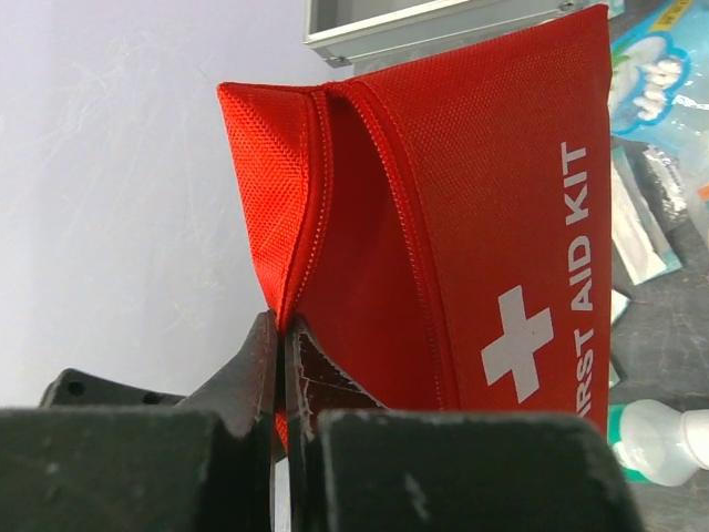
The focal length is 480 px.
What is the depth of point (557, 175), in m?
0.147
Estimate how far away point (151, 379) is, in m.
0.684
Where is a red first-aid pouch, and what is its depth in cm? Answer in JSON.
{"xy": [422, 169], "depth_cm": 12.4}
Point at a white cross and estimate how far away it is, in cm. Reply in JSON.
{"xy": [526, 331], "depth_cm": 15.1}
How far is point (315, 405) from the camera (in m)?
0.078
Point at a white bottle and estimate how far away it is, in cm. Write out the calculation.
Position in the image: (667, 443)
Opposite edges: (678, 485), (687, 411)
Span in pixels = √((687 - 678)² + (485 - 411)²) = 75 px
Actual span ≈ 4.1 cm
Depth = focal length · actual span / span in pixels = 480 · 4.1 / 75 = 26.2 cm
